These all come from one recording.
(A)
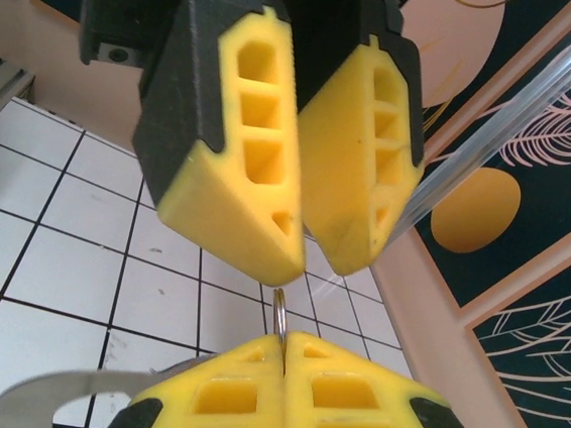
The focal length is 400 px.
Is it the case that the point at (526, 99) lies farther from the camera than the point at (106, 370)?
yes
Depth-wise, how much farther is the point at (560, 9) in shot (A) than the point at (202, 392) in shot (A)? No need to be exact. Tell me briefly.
Looks like 58 cm.
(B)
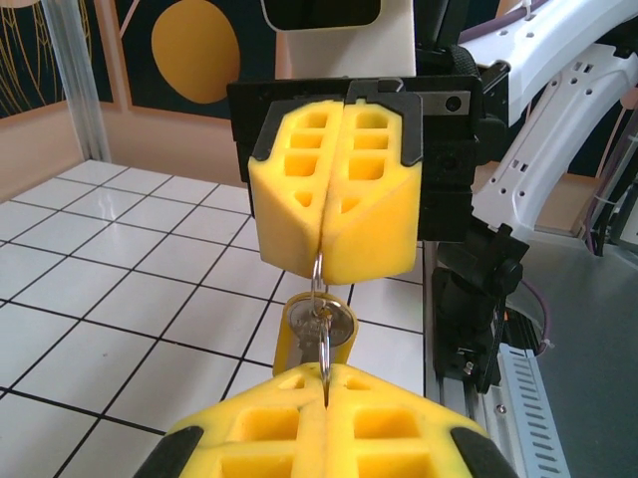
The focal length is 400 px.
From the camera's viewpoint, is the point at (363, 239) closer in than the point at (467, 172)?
yes
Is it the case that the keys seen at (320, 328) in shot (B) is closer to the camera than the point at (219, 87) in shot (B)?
yes
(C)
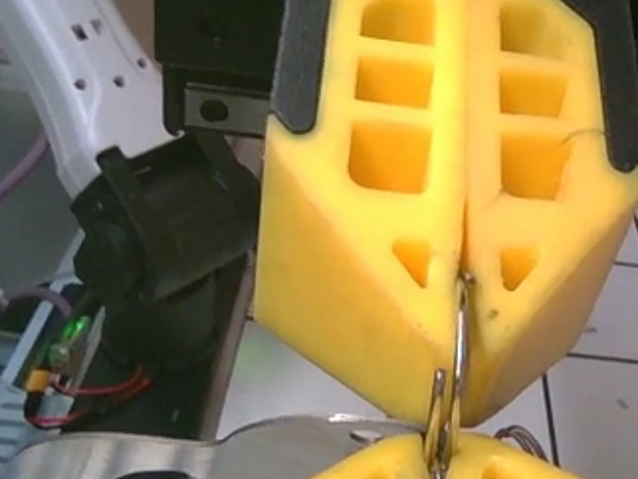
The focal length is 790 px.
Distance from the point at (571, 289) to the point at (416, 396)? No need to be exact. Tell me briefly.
About 2 cm apart.
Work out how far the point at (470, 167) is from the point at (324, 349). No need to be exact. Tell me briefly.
Roughly 3 cm.
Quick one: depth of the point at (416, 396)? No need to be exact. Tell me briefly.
The camera is 9 cm from the point at (416, 396).
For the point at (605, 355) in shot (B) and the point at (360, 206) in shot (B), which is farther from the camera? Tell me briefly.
Probably the point at (605, 355) in shot (B).
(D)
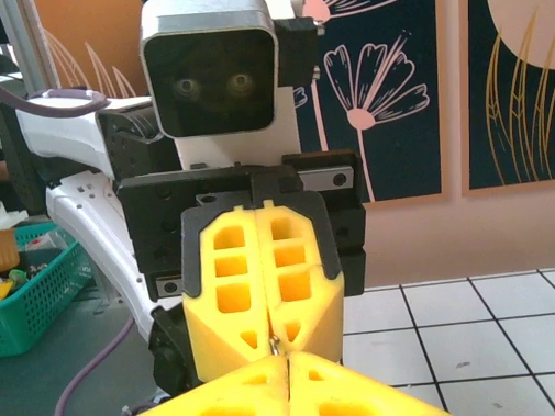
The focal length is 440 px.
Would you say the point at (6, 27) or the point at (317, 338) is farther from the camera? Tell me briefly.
The point at (6, 27) is the more distant one.
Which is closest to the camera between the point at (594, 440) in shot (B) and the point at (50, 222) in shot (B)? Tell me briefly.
Closer: the point at (594, 440) in shot (B)
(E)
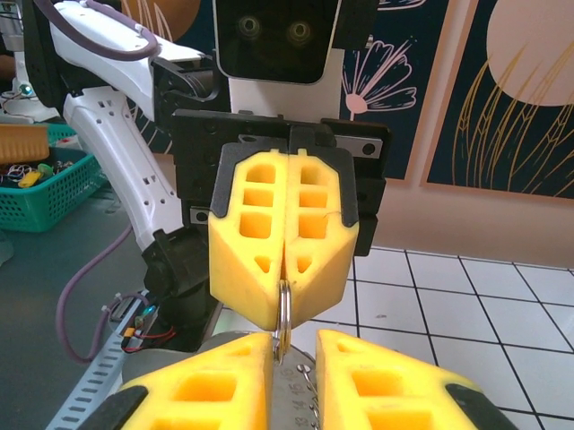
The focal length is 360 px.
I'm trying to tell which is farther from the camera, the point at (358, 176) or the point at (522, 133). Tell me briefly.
The point at (522, 133), I'd say.
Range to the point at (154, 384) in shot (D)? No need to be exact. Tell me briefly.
53 cm.
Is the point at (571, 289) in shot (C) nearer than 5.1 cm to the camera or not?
no
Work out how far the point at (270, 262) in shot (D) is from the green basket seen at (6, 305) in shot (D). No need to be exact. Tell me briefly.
That's roughly 59 cm.
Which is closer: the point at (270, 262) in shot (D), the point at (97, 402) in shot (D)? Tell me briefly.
The point at (270, 262) in shot (D) sits closer.
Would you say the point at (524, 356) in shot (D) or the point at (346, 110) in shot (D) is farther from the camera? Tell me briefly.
Probably the point at (346, 110) in shot (D).
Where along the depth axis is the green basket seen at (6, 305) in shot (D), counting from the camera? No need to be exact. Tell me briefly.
It's roughly 58 cm from the lens.
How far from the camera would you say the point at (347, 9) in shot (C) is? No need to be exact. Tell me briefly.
The point at (347, 9) in shot (C) sits about 11 cm away.
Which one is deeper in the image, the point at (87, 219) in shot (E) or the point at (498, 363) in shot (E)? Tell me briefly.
The point at (87, 219) in shot (E).
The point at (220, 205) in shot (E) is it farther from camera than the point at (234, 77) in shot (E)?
no
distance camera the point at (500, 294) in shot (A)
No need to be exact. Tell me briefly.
Somewhere near 66 cm.
